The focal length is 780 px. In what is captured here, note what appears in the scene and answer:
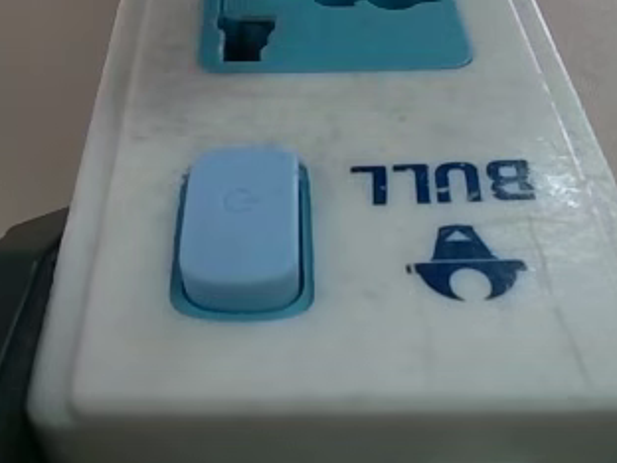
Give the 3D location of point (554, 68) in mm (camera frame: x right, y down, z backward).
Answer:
(30, -20, -96)

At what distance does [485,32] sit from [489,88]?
0.038ft

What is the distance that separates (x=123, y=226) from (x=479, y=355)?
0.04m

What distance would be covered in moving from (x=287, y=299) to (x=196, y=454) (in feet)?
0.05

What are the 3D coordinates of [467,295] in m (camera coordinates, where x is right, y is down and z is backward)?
(0.014, 0.006, -0.073)

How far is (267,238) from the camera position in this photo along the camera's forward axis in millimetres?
72

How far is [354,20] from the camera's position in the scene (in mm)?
101

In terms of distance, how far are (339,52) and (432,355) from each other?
4.3 centimetres

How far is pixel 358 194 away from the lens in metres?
0.08

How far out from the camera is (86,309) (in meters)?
0.07

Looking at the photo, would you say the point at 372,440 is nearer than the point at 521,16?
Yes

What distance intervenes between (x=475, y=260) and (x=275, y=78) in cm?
3.4

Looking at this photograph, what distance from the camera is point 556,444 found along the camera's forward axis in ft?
0.23

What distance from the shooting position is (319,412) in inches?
2.60

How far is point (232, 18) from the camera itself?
0.331ft

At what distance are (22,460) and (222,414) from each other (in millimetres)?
17

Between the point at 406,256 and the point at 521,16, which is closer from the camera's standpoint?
the point at 406,256

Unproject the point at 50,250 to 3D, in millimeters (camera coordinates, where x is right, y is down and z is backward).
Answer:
(-27, 2, -81)

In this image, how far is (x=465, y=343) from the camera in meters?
0.07

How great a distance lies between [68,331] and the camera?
6.9 centimetres
